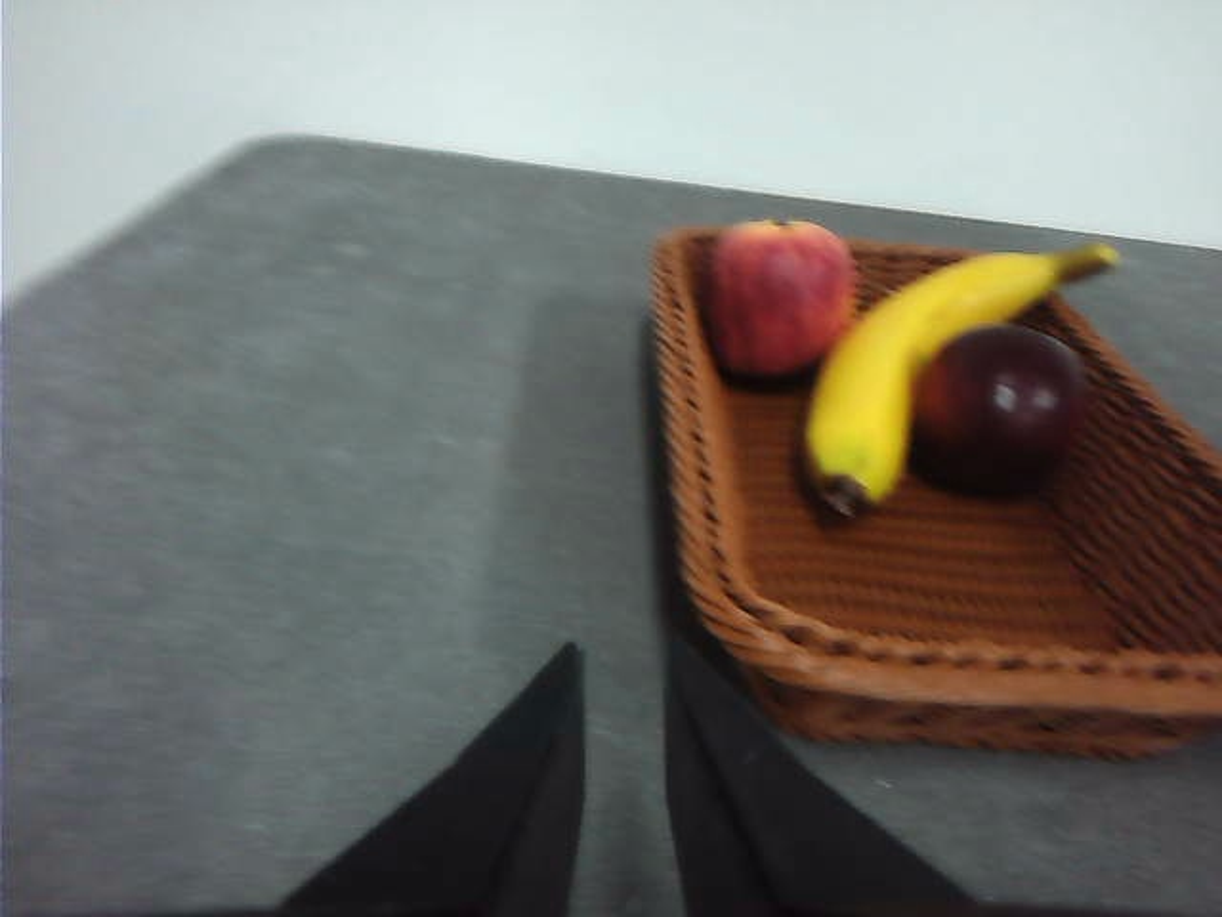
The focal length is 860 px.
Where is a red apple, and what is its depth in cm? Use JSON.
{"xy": [779, 291], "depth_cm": 37.5}
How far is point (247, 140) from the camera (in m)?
0.680
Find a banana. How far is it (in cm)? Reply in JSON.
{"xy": [898, 352], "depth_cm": 36.7}
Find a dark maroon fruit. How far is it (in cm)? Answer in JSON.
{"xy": [995, 405], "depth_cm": 32.9}
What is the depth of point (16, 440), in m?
0.331
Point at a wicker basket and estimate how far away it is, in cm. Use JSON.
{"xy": [919, 658], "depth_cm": 20.6}
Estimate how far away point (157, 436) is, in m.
0.343
